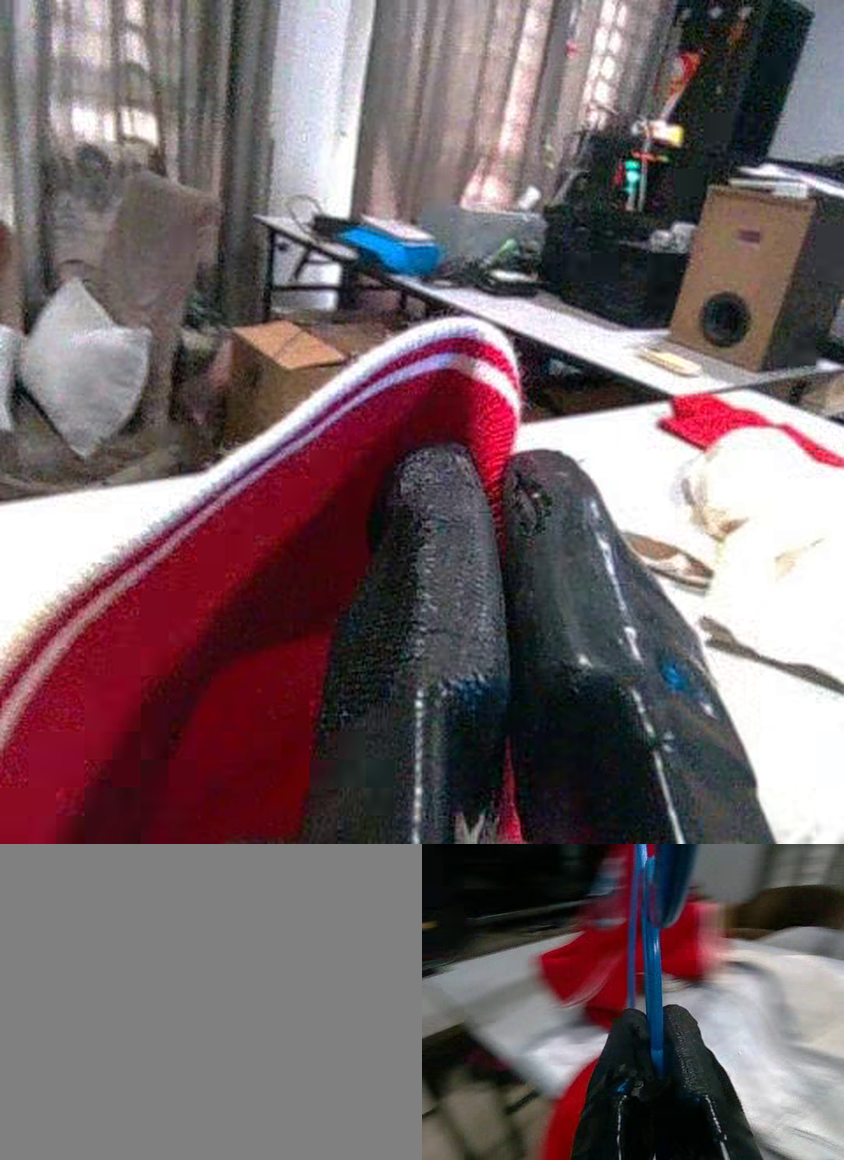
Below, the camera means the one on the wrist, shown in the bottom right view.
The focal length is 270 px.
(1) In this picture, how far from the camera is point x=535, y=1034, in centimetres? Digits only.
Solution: 37.0
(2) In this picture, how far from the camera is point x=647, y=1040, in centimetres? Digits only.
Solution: 7.3
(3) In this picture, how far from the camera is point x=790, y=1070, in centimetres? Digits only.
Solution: 27.2
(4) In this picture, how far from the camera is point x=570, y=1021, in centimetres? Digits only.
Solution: 39.5
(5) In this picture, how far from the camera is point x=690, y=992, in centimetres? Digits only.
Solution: 32.9
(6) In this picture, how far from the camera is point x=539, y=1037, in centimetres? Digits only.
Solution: 36.6
